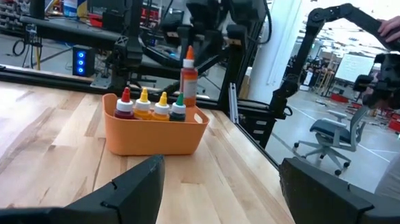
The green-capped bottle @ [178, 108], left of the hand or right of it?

left

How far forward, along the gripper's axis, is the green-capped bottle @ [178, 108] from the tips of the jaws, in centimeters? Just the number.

34.2

